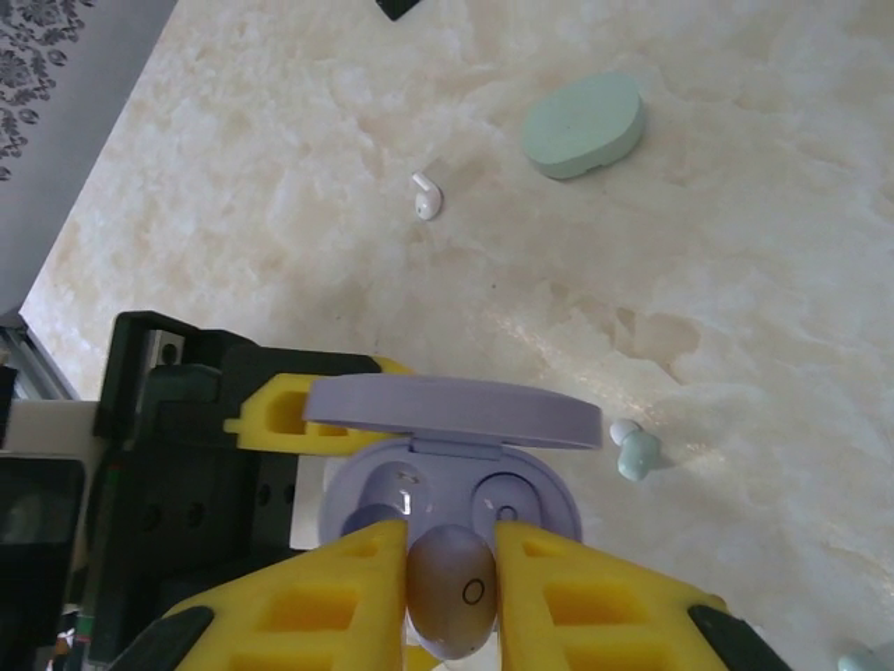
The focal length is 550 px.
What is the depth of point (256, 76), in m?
0.424
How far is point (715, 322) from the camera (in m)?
0.245
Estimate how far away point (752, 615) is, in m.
0.220
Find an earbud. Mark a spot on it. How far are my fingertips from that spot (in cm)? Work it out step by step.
Where the fingertips would meet: pixel (451, 549), depth ~ 9.3 cm
Earbud: pixel (429, 201), depth ~ 31.9 cm
Ahead = object depth - fingertip depth = 31.9 - 9.3 = 22.6 cm
Right of the fingertips ~ -1.1 cm
Down from the fingertips ~ -11.6 cm
Distance = sqrt(ahead**2 + right**2 + down**2) = sqrt(22.6**2 + (-1.1)**2 + (-11.6)**2) = 25.4 cm
